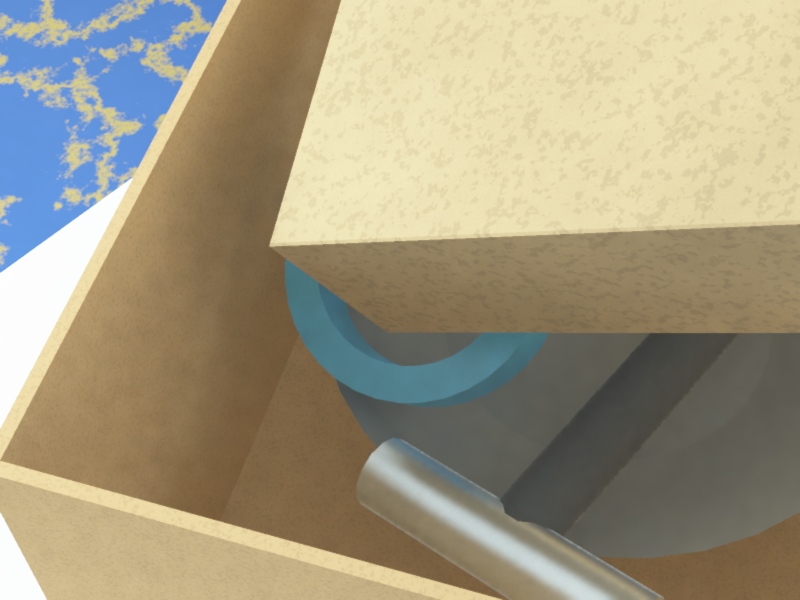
Can you tell me which is farther away, the spot at pixel 643,455 or the spot at pixel 329,46? Answer in a sentence. The spot at pixel 643,455 is further.
From the camera, how far is the spot at pixel 314,240? Tell me briefly. Maybe 474 millimetres.
How far away from the viewer does the spot at pixel 110,176 sit? Tell me briefly. Approximately 1919 millimetres.
Find the depth of the spot at pixel 173,480. Answer in a sentence. That's 587 millimetres.
